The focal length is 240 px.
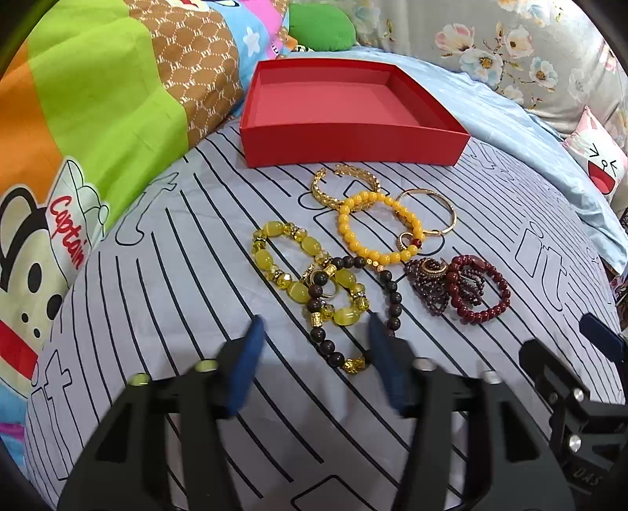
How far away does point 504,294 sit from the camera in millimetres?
142

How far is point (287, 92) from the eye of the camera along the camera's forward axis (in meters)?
0.32

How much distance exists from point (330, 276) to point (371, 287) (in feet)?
0.10

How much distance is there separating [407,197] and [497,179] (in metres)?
0.18

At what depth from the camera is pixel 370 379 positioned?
0.372ft

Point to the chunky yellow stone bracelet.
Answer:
(302, 271)

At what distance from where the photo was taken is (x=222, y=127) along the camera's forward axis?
28.2 cm

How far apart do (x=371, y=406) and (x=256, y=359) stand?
0.06 metres

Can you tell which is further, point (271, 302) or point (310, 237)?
point (310, 237)

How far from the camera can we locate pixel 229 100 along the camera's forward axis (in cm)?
28.7

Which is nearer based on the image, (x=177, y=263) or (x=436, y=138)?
(x=177, y=263)

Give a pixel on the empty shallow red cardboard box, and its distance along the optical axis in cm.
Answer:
[345,134], 19.9 cm

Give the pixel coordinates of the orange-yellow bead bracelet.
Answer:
[376, 228]

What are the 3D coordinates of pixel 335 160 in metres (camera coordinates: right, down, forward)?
(0.022, -0.095, 0.227)

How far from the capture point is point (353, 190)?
0.666 ft

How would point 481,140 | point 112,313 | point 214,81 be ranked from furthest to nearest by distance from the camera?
point 481,140 → point 214,81 → point 112,313

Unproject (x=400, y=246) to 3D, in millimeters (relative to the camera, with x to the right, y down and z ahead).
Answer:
(62, -7, 164)

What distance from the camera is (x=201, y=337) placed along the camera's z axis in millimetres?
121

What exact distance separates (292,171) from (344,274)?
0.12m

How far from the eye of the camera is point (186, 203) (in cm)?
18.2
